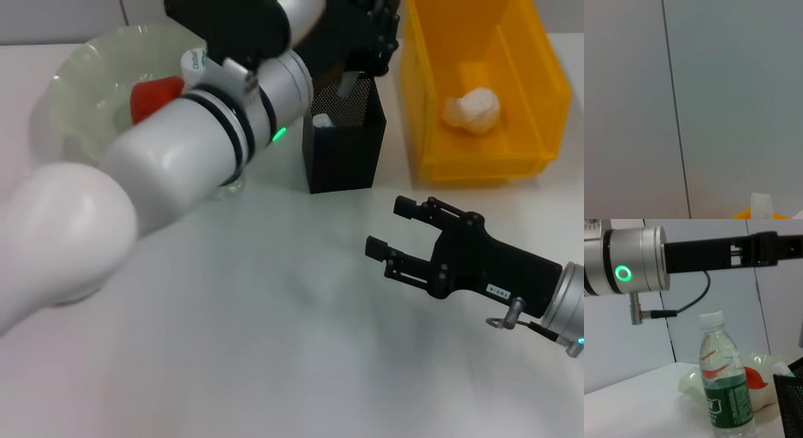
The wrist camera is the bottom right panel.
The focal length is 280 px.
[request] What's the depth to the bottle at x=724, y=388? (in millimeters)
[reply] roughly 353 millimeters
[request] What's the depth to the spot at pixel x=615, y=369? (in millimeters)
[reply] roughly 843 millimeters
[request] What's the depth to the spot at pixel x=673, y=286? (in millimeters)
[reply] roughly 857 millimeters
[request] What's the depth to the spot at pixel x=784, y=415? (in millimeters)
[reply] roughly 281 millimeters
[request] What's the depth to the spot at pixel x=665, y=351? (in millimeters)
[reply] roughly 929 millimeters
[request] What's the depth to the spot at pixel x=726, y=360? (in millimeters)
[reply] roughly 352 millimeters
